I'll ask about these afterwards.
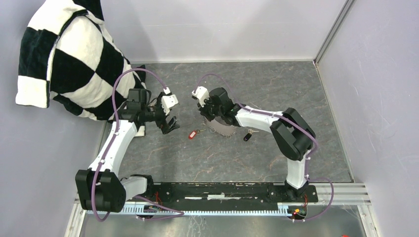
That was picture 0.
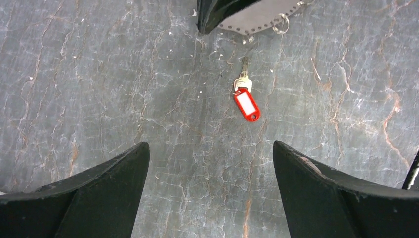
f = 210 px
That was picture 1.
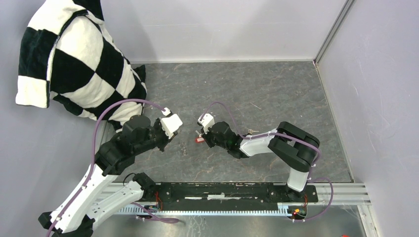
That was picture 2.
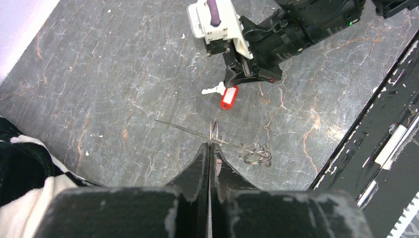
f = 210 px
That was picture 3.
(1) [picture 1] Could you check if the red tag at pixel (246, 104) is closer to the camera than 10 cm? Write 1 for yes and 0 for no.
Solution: 0
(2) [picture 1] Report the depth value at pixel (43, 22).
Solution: The depth of pixel (43, 22) is 33.8 cm.
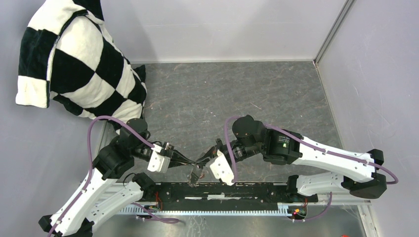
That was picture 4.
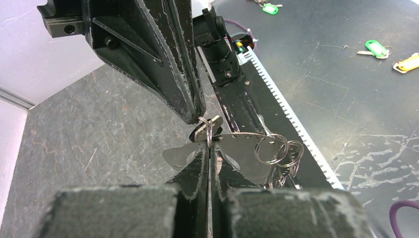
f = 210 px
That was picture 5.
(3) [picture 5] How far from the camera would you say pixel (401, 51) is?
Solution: Seen from the camera, pixel (401, 51) lies at a depth of 41.4 cm.
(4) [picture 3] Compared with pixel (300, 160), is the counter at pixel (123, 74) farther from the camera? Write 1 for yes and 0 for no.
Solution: 1
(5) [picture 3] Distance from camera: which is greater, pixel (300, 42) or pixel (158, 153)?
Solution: Of pixel (300, 42) and pixel (158, 153), the one sitting further away is pixel (158, 153).
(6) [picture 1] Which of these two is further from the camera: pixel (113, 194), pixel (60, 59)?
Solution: Given pixel (113, 194) and pixel (60, 59), the farther one from the lens is pixel (60, 59).
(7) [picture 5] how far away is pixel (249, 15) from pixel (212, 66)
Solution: Going straight from pixel (212, 66) to pixel (249, 15) covers 20.6 cm.
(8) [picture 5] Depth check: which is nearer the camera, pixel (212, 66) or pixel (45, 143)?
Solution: In the comparison between pixel (212, 66) and pixel (45, 143), the closer to the camera is pixel (212, 66).
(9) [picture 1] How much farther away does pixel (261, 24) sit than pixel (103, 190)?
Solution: How much farther pixel (261, 24) is than pixel (103, 190) from the camera: 21.5 cm.
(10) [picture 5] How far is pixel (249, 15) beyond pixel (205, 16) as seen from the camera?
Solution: Along the optical axis, pixel (249, 15) is offset behind pixel (205, 16) by 17.8 cm.
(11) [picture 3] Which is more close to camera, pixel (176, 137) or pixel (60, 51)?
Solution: Pixel (176, 137) and pixel (60, 51) differ in depth, and the closer of them is pixel (176, 137).
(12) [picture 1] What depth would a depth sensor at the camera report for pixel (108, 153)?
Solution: Pixel (108, 153) lies at roughly 31.2 cm from the camera.
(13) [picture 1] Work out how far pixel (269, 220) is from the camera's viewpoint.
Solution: The camera is separated from pixel (269, 220) by 28.3 cm.
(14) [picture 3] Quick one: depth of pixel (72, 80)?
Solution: The depth at pixel (72, 80) is 48.0 cm.
